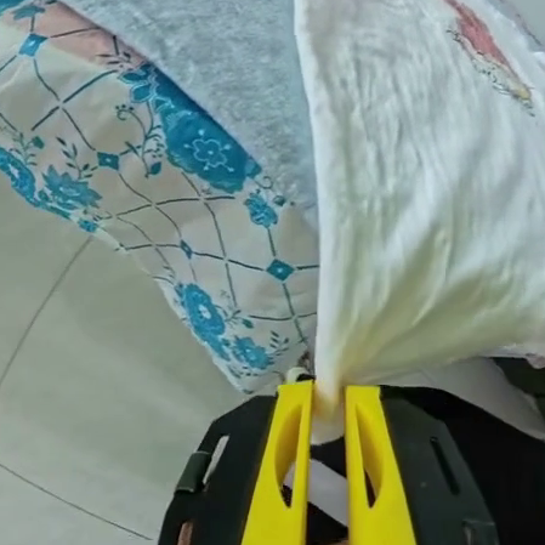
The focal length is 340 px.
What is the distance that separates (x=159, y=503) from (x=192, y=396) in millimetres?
407

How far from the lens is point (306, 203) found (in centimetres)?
21.7

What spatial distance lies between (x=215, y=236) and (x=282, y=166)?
11.2cm

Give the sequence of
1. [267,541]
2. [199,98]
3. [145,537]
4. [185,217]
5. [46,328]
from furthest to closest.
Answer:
1. [46,328]
2. [145,537]
3. [185,217]
4. [199,98]
5. [267,541]

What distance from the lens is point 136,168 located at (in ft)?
0.892

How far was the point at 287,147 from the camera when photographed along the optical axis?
0.215 meters

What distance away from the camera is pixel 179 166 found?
0.252 metres

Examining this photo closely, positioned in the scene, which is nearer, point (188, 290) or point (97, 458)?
point (188, 290)

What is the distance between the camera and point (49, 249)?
1.208m

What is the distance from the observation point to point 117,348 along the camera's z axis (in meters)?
1.155

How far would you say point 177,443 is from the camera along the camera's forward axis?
1.087 m

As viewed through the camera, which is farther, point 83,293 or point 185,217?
point 83,293

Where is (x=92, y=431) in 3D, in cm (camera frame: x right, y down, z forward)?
(-64.5, 49.0, 102.0)

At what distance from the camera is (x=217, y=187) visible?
260 millimetres

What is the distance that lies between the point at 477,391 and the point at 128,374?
66.10 inches

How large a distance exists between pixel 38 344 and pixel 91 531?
679 mm

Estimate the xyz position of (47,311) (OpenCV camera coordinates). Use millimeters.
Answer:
(-818, 77, 1128)

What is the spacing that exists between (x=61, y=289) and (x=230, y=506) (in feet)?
4.420

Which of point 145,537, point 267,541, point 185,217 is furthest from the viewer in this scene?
point 145,537

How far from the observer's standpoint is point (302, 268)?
0.883 ft

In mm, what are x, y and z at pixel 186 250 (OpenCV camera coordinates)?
(-88, -25, 359)

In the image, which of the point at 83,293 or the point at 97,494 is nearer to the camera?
the point at 97,494

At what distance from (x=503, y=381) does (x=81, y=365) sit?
2109mm
